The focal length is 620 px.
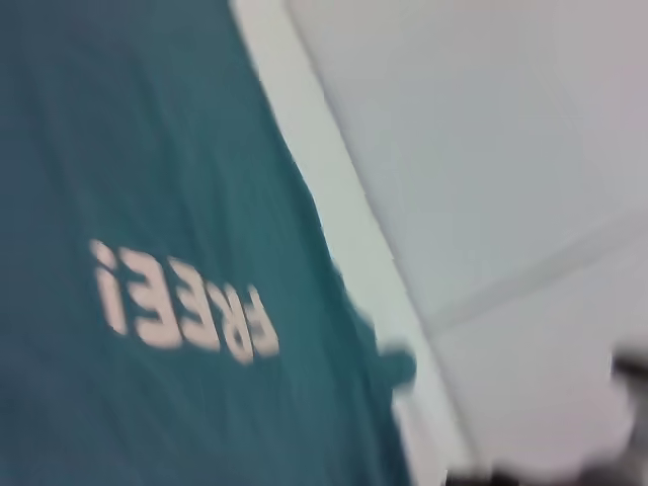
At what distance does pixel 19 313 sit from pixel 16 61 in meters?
0.156

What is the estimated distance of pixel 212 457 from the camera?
0.331 m

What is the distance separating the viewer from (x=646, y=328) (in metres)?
0.778

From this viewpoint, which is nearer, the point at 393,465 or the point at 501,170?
the point at 393,465

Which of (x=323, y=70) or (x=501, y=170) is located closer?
(x=501, y=170)

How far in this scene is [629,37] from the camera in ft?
2.643

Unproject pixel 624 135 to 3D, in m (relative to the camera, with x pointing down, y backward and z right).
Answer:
(-0.144, -0.804, 0.396)

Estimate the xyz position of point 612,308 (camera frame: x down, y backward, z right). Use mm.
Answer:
(79, -798, 377)

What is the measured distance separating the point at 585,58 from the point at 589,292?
31.1 cm

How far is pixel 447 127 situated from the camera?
918 mm

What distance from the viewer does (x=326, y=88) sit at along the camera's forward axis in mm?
1020

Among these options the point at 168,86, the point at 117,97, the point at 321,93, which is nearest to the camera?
the point at 117,97

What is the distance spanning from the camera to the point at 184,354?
1.142ft

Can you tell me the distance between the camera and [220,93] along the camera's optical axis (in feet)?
1.919

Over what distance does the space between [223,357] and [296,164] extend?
337 mm

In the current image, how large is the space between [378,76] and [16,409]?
83.9 centimetres

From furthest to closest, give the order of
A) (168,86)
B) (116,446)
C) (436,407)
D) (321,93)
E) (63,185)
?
(321,93) > (436,407) > (168,86) > (63,185) > (116,446)

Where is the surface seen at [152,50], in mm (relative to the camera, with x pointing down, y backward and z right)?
(-158, -499, -132)

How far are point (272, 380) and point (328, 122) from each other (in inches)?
23.96

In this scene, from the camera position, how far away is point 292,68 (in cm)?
90.4

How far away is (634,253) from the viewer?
792mm

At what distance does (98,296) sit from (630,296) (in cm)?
70.0

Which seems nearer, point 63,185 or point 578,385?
point 63,185
